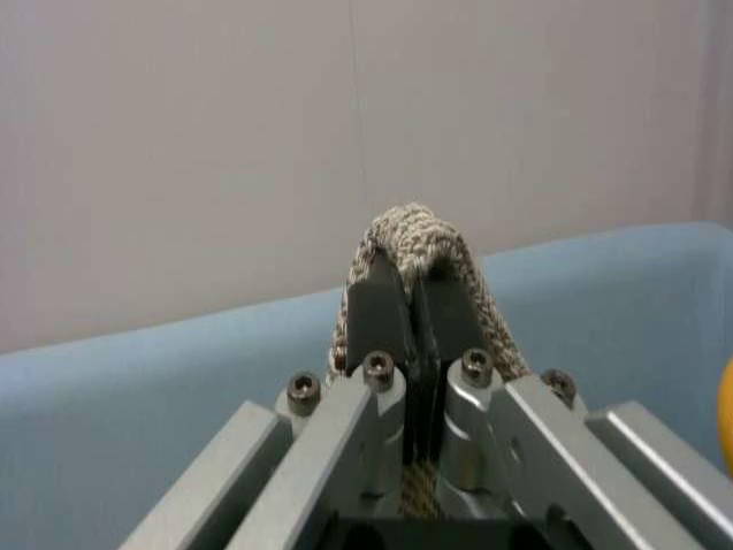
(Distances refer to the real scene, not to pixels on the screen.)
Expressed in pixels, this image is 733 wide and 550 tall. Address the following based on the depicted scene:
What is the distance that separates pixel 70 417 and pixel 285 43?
54.3 cm

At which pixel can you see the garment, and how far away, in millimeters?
(427,235), 130 millimeters

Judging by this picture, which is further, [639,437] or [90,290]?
[90,290]

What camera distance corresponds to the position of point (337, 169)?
2.207ft

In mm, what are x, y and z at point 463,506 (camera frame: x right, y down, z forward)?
(26, 47, 101)

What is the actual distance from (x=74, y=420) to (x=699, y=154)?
120.3cm

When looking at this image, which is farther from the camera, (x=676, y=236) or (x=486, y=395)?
(x=676, y=236)

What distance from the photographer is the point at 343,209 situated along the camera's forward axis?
68.6 centimetres

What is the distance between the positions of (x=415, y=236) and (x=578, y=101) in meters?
0.75

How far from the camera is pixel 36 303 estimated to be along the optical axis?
2.054 ft

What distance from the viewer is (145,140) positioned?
0.61 m

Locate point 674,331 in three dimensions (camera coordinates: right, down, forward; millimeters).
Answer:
(539, 75, 647)

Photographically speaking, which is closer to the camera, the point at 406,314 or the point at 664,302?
the point at 406,314

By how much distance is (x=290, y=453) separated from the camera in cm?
6.9

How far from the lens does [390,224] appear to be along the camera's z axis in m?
0.14

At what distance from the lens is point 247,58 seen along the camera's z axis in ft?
2.03

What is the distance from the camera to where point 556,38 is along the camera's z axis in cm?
69.4

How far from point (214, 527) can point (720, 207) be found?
43.58 inches
